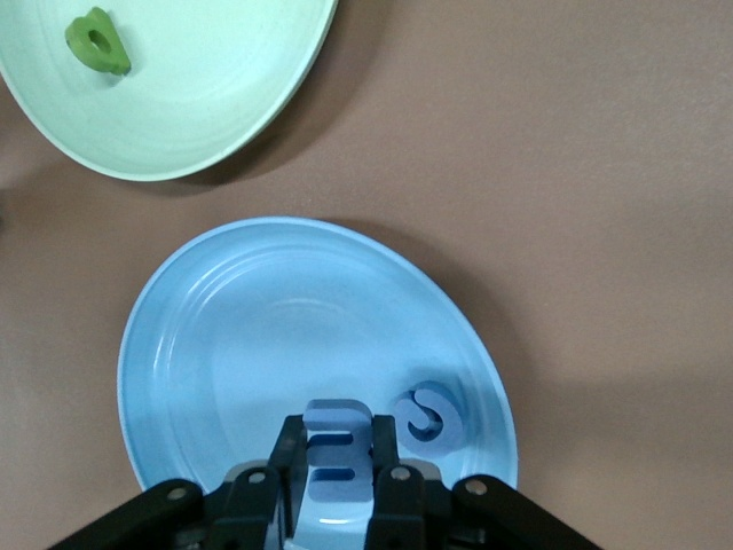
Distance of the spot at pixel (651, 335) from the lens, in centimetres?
17.3 cm
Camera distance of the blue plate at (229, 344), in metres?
0.230 m
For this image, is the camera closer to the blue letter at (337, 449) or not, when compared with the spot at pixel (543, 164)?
yes
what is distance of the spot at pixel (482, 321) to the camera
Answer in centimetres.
19.3 cm
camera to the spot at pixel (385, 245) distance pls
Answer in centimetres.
20.2 cm
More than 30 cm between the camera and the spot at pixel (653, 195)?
no
